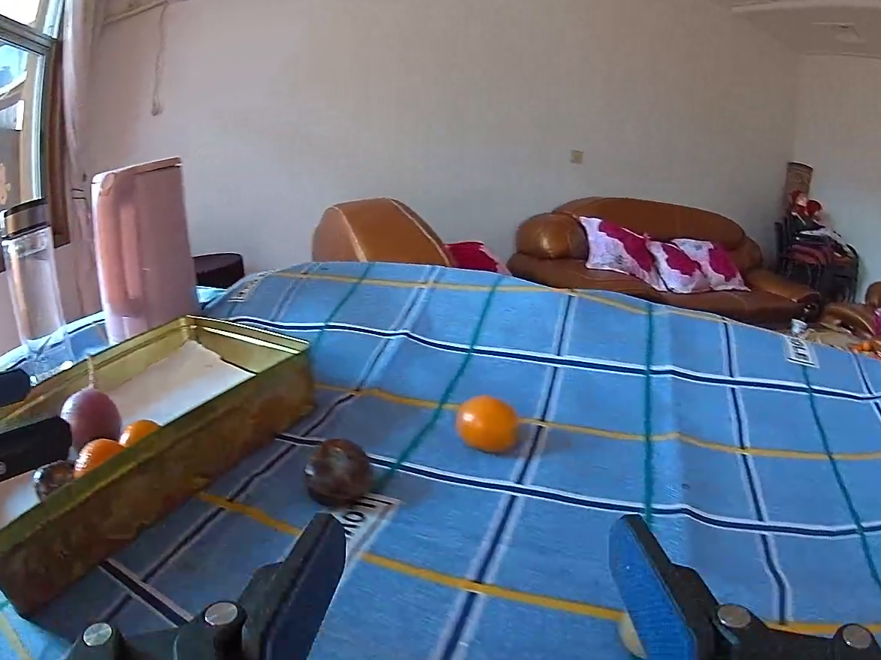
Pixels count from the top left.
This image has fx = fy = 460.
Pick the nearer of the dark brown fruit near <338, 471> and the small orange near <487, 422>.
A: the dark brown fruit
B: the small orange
A
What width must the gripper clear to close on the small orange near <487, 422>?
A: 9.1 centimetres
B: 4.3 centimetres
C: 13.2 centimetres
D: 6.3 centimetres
B
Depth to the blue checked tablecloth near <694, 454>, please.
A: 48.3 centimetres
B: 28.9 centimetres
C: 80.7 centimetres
B
